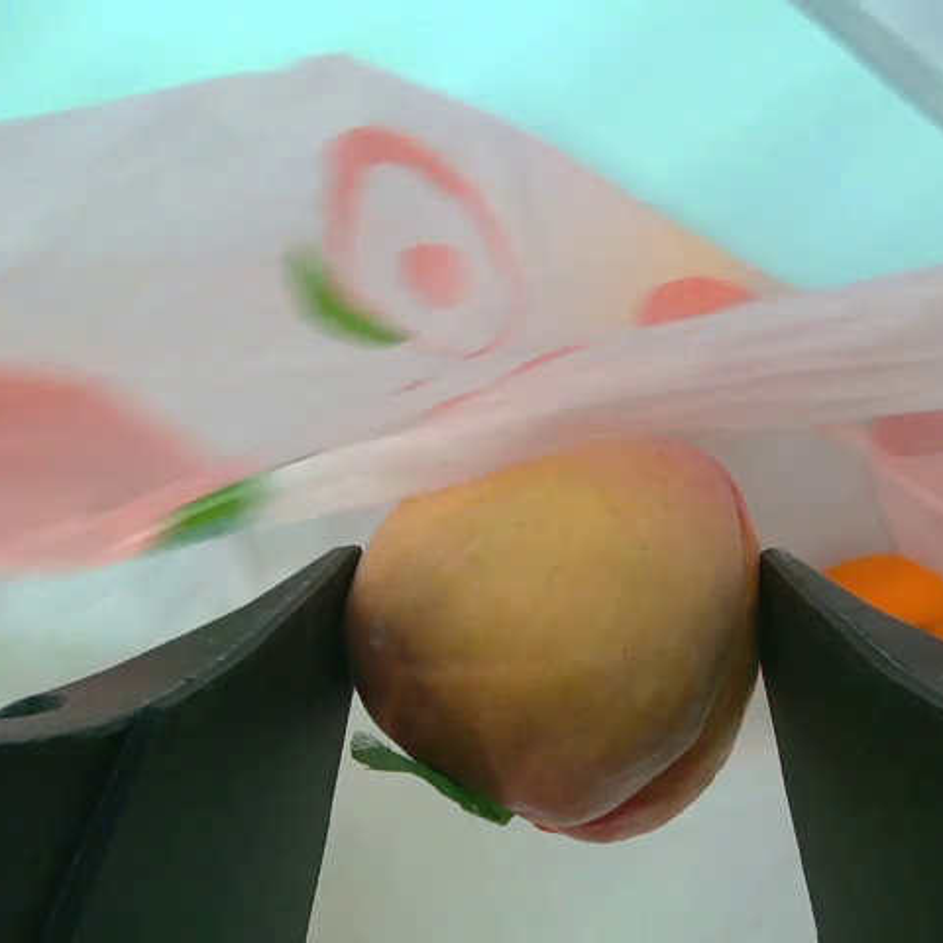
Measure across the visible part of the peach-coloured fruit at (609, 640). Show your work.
Physical size ≈ 6.6 cm
Edge pixels: (350, 640), (753, 640)
Size in the image = 753 - 350 = 403 px
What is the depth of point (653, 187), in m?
0.382
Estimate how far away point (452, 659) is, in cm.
10.6
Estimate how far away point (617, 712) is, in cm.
10.6
